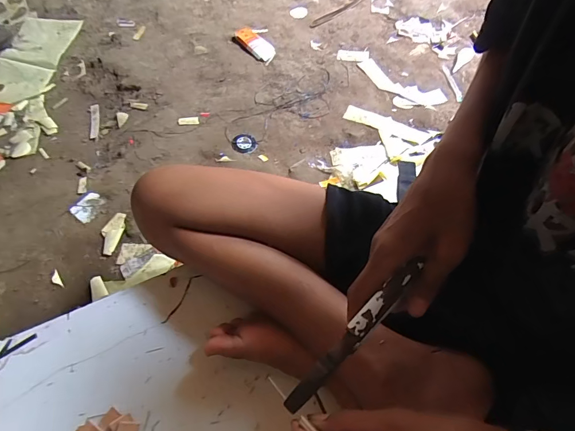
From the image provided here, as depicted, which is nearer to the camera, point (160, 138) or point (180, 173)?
point (180, 173)

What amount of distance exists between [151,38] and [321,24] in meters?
0.47

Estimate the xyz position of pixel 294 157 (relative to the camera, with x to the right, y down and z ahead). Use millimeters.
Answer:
(17, -125, 791)

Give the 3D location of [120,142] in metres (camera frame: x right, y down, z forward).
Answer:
(-0.382, -0.167, 0.861)

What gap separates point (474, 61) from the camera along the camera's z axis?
2.965ft

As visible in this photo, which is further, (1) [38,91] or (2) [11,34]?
(2) [11,34]

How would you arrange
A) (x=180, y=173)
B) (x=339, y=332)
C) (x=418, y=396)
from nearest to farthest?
1. (x=418, y=396)
2. (x=339, y=332)
3. (x=180, y=173)

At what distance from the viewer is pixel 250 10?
3.473 ft

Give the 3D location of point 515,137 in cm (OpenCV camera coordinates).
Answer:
(17.8, -6.1, 28.2)

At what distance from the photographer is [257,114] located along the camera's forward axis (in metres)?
0.85

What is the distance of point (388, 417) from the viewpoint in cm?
24.6

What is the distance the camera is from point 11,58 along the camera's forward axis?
1.06 metres

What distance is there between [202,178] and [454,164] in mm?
306

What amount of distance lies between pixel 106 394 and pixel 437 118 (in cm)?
80.4

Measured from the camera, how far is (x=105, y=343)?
0.51 m

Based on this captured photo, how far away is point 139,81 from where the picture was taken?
93.9cm

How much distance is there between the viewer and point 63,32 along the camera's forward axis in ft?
3.67

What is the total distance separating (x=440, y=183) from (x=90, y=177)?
76.2 cm

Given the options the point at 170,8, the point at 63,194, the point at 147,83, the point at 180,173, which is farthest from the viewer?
the point at 170,8

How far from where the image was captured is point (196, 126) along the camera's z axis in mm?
842

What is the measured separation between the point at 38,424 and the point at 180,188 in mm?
331

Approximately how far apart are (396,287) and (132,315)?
387 millimetres
